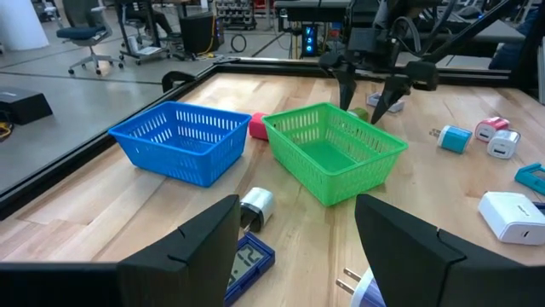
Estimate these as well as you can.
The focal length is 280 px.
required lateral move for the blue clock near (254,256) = Left
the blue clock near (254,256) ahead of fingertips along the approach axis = 0.09 metres
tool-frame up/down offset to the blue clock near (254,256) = 0.10 metres down
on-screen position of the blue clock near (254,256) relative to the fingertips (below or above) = Below
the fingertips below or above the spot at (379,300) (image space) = Above
